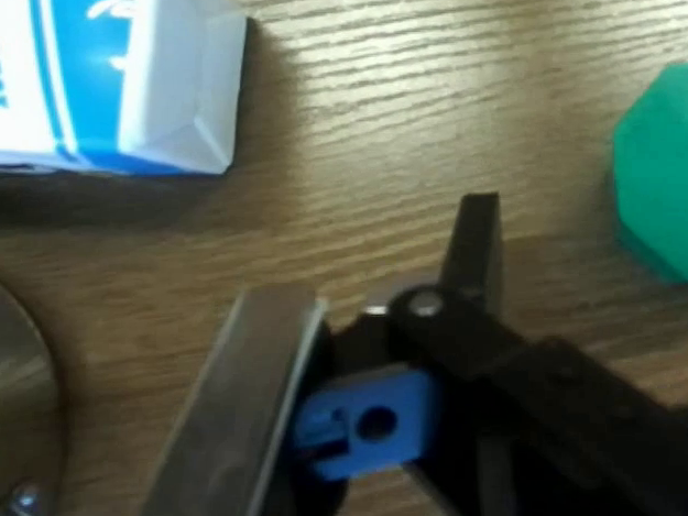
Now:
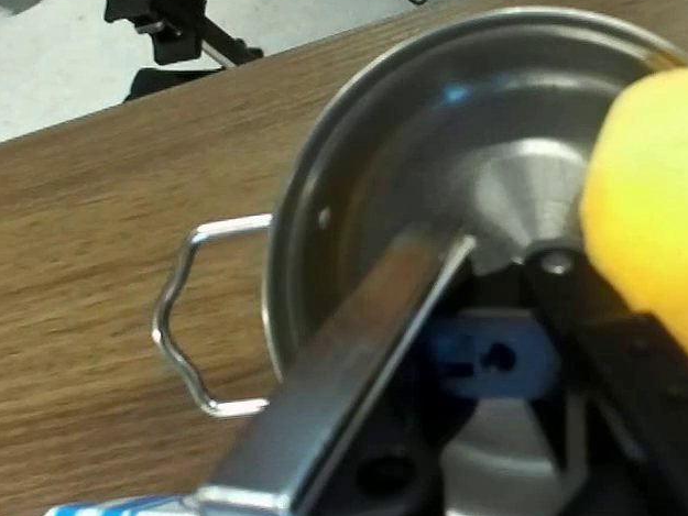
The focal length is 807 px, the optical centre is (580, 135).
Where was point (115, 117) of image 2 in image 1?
out of view
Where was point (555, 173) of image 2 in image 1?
out of view
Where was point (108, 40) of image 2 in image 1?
out of view
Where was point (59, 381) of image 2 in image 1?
out of view
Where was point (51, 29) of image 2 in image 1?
out of view
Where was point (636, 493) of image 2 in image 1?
on the gripper
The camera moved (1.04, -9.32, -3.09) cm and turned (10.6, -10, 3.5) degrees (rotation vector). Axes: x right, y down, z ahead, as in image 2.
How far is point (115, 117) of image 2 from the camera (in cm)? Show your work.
Same point in image 1: out of view, so can't triangulate
Depth by eye ≈ 30.5 cm
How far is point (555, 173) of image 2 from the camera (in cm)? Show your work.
Same point in image 1: out of view, so can't triangulate
Depth by eye ≈ 18.1 cm
